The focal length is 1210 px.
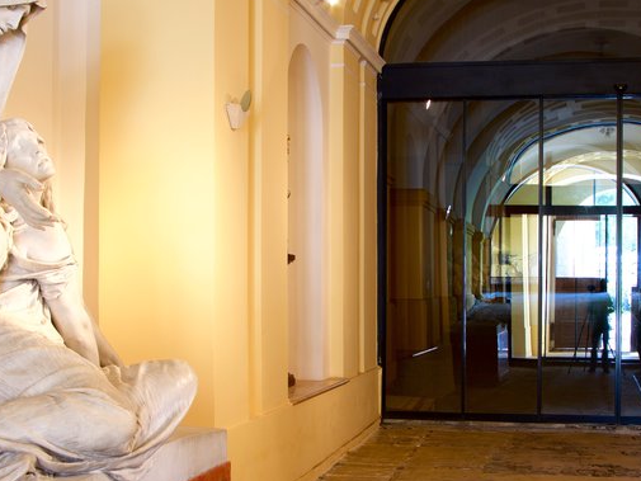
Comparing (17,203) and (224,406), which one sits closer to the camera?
(17,203)

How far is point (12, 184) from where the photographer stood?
379cm

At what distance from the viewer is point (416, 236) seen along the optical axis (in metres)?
13.6

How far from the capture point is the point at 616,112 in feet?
43.6

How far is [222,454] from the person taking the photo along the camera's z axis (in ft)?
16.0

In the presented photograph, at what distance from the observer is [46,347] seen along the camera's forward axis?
397 cm

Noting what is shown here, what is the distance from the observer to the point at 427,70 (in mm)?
13026

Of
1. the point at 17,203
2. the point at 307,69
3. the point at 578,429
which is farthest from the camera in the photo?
the point at 578,429

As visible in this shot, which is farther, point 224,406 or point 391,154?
point 391,154

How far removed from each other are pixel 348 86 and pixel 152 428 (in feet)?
24.5

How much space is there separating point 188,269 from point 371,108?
612 cm

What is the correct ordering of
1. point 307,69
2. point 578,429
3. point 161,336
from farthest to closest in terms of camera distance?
point 578,429, point 307,69, point 161,336

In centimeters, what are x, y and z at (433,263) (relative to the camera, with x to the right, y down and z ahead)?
(127, 26, 1366)

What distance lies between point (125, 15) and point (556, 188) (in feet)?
26.1

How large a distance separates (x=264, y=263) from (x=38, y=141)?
3666mm

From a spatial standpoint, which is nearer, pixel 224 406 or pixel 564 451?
pixel 224 406

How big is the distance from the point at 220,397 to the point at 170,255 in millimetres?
835

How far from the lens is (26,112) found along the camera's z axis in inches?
247

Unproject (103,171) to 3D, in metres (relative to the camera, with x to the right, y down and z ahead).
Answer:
(-1.20, -0.38, 6.62)

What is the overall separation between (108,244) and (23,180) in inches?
111

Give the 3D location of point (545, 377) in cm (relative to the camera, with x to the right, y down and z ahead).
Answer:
(251, 153, 1364)

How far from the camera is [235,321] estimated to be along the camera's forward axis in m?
6.95

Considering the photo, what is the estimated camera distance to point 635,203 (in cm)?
1379
